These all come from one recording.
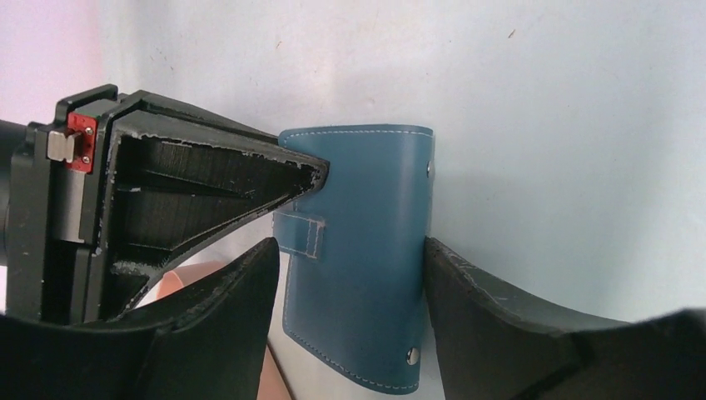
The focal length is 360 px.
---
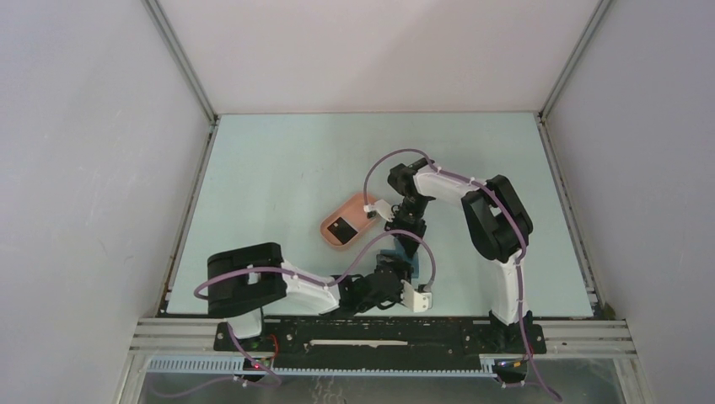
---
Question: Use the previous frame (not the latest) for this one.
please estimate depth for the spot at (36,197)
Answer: 11.8 cm

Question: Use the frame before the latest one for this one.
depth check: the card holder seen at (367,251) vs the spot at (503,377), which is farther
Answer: the card holder seen at (367,251)

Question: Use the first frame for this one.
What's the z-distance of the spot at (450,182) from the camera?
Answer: 14.4 cm

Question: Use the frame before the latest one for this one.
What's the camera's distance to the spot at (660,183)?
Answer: 9.8 cm

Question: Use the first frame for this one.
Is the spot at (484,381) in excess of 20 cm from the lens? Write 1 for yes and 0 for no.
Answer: 0

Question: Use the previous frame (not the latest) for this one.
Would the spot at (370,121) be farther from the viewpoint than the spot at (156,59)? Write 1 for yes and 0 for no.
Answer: 0

